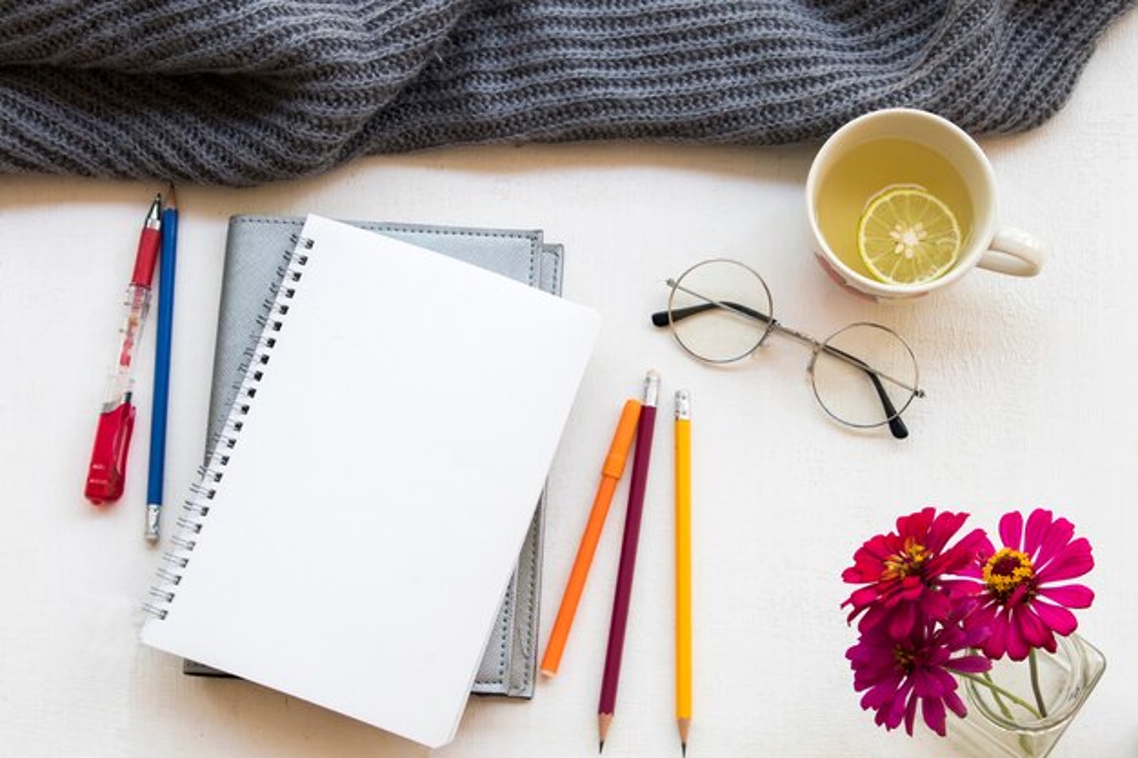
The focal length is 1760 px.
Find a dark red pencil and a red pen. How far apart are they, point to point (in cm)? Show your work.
Dark red pencil: pixel (629, 557), depth ≈ 85.3 cm
Red pen: pixel (124, 373), depth ≈ 86.7 cm
Gap in the image plane ≈ 26.4 cm
Depth gap = 86.7 − 85.3 = 1.4 cm
Distance = √(gap in the image plane² + depth gap²) = √(26.4² + 1.4²) = 26.4 cm
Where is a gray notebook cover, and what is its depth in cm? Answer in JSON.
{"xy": [457, 242], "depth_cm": 86.8}
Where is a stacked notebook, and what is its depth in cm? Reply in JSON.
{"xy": [375, 468], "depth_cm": 83.2}
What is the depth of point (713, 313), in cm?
88.0
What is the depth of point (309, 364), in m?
0.840
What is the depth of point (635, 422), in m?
0.860
